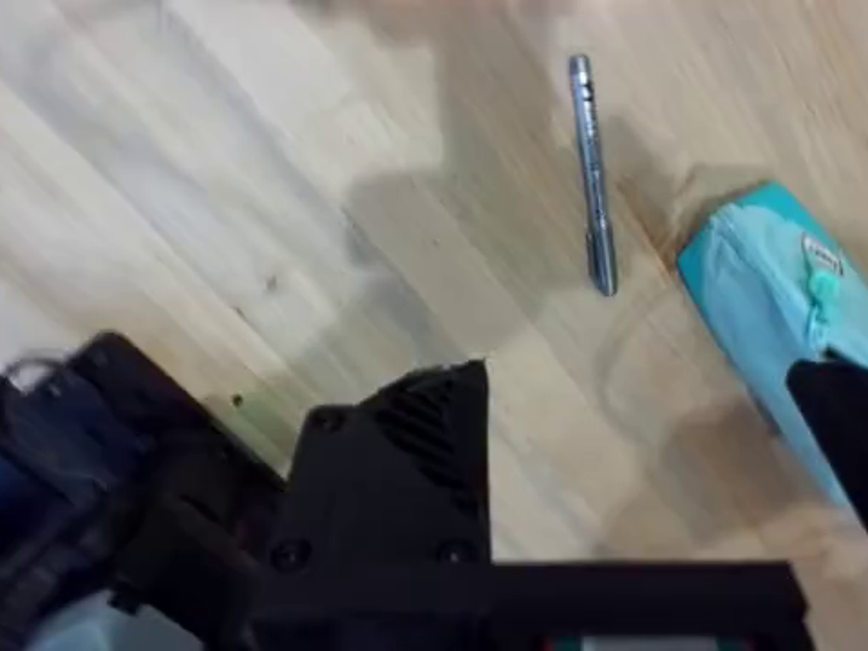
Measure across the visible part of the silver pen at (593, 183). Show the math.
Physical size: about 14.2 cm
Edge pixels: (581, 54), (605, 295)
Size in the image = sqrt((605 - 581)^2 + (295 - 54)^2) = 242 px
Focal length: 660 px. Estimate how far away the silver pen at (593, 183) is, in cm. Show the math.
Distance from the camera = focal length * physical size / size in the image = 660 * 14.2 / 242 = 38.7 cm
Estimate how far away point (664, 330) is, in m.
0.443
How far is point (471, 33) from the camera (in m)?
0.353
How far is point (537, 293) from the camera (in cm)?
41.9
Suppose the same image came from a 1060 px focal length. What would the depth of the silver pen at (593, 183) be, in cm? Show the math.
Distance from the camera = focal length * physical size / size in the image = 1060 * 14.2 / 242 = 62.2 cm
